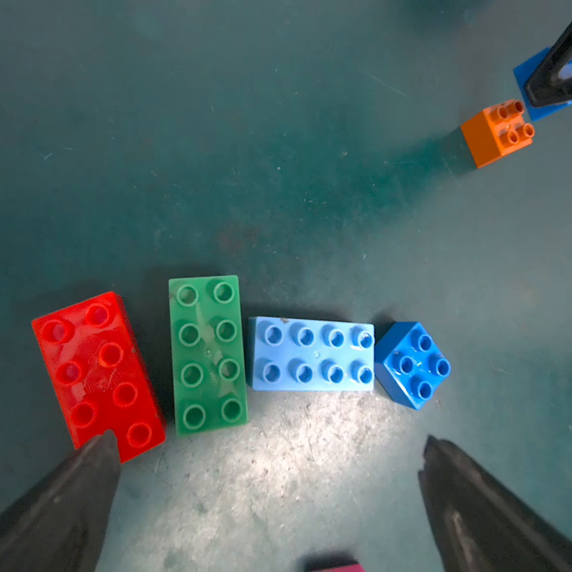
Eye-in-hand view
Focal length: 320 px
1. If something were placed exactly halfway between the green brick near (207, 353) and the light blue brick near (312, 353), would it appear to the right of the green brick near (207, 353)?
yes
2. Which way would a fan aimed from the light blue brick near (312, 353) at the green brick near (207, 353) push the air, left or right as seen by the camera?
left
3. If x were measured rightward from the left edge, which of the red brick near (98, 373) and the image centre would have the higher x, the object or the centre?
the centre
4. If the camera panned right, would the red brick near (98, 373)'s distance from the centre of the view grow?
yes
